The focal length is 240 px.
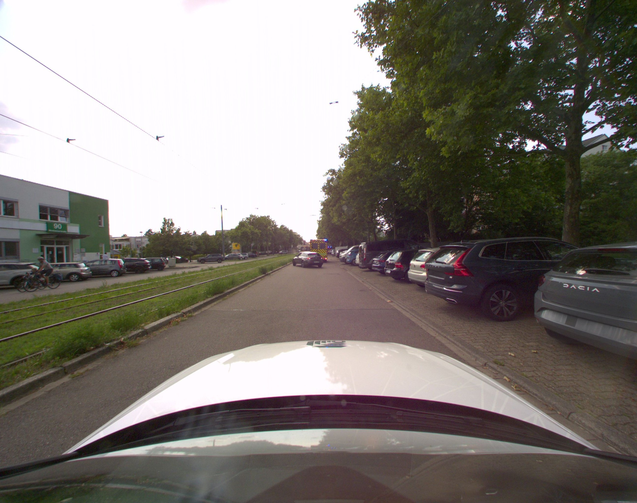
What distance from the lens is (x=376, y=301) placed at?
280 inches

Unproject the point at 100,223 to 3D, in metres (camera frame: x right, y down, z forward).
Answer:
(-30.10, -3.55, 32.28)

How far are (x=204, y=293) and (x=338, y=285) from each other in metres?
5.27

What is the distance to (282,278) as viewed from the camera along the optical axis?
13277 millimetres

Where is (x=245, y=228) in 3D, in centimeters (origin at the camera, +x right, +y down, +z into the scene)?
(-1840, -516, 5655)

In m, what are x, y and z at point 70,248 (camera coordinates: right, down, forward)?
(-29.82, -0.18, 28.19)

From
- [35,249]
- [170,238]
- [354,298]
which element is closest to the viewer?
[354,298]

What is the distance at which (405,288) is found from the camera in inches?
355

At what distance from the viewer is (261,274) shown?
14.1m

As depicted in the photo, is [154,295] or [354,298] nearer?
[354,298]

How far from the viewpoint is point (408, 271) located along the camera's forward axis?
28.6 feet

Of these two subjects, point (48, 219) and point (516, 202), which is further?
point (48, 219)

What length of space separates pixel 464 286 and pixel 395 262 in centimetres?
552

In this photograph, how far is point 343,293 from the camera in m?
8.55

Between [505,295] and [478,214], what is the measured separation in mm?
22581

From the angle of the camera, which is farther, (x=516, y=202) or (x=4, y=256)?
(x=4, y=256)

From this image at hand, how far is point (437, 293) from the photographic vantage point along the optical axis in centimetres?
542

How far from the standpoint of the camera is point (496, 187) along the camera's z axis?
1783 centimetres

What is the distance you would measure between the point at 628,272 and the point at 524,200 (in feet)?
65.5

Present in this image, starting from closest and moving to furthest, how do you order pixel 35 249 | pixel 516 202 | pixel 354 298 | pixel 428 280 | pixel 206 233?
1. pixel 428 280
2. pixel 354 298
3. pixel 516 202
4. pixel 35 249
5. pixel 206 233

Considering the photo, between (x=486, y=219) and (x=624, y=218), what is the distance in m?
10.9

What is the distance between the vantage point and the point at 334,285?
10564mm

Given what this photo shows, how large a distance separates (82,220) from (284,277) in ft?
106
